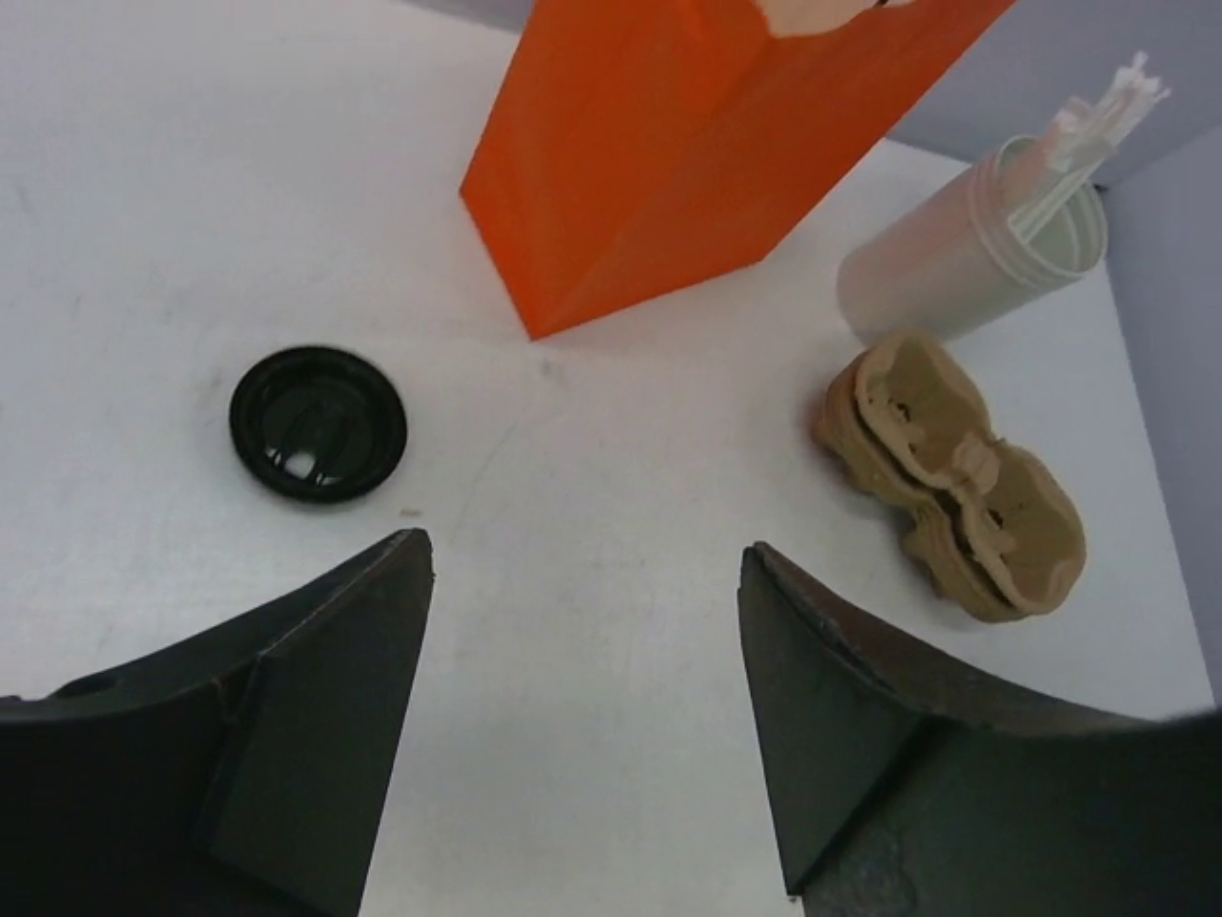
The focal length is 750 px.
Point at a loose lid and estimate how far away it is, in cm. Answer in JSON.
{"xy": [321, 421], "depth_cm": 41.1}
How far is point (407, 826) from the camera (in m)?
0.384
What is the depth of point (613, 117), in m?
0.329
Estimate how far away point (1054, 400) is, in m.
0.687
